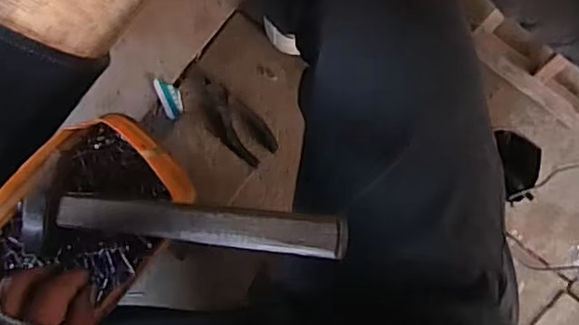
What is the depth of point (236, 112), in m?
0.865
